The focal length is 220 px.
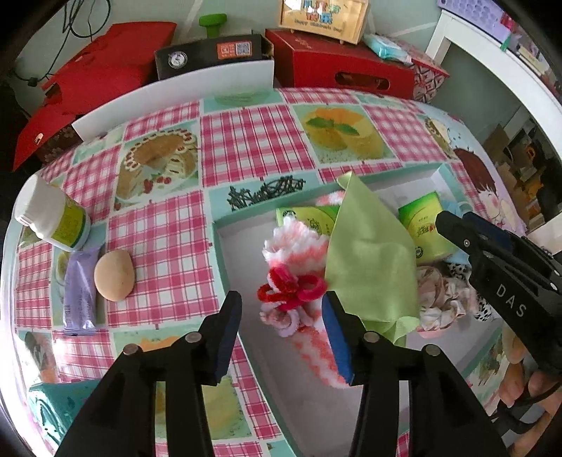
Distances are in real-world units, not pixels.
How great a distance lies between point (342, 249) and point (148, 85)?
0.39 meters

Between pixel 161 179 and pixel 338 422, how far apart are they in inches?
11.98

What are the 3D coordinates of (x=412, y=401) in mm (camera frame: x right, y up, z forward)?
(46, -55, 48)

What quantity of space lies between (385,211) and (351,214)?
0.04 meters

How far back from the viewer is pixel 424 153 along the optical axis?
10.15 inches

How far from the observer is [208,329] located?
8.3cm

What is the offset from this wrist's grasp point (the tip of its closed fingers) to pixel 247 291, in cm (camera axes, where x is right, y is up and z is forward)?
(-2.6, -0.6, 4.2)

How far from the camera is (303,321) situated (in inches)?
5.88

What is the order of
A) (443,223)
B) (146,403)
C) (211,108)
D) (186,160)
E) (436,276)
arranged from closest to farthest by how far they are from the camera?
(146,403)
(443,223)
(436,276)
(186,160)
(211,108)

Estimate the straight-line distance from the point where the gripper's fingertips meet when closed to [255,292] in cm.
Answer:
4.7

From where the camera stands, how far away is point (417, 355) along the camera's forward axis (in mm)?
64

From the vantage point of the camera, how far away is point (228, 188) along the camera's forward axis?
0.21 metres

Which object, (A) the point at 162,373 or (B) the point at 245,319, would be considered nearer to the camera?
(A) the point at 162,373

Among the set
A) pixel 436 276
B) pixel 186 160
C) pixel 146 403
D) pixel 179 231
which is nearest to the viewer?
pixel 146 403

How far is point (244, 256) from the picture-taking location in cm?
18.3

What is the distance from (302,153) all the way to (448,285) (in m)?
0.21

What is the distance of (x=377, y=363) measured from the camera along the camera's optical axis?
61 mm

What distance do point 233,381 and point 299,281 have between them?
0.10 metres

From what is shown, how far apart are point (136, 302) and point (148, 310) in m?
0.01

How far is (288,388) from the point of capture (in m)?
0.15

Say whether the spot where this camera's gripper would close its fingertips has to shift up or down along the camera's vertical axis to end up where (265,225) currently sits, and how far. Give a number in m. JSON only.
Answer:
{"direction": "up", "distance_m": 0.049}

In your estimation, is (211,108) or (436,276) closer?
(436,276)

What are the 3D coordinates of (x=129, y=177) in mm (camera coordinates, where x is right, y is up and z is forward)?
(-187, 80, 212)

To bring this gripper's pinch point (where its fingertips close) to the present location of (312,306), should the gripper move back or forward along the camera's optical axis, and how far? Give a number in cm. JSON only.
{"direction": "forward", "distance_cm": 2.1}

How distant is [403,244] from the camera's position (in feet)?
0.47

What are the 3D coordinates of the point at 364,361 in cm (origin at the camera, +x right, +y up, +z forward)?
(3.2, -4.5, 6.8)

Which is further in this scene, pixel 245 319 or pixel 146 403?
pixel 245 319
